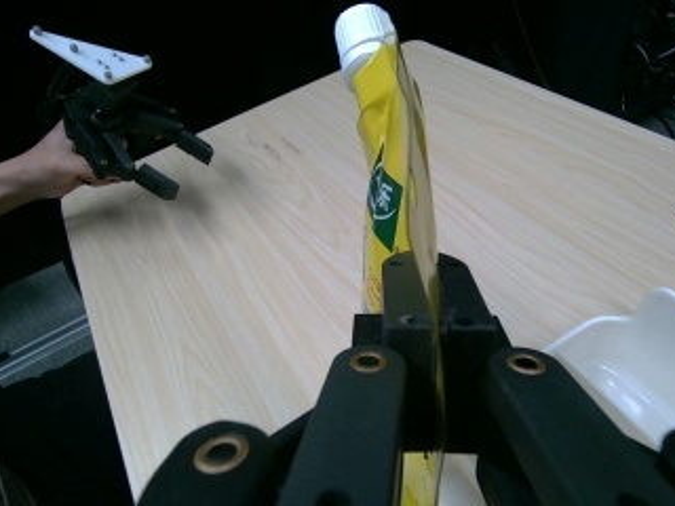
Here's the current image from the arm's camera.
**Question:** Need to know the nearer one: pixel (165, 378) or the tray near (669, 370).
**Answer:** tray near (669, 370)

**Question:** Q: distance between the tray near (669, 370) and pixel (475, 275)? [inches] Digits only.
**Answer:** 6.5

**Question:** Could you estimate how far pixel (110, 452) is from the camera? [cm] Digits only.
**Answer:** 47.8

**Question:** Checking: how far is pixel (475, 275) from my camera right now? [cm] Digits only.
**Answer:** 40.0

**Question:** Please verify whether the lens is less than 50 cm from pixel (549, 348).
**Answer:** Yes

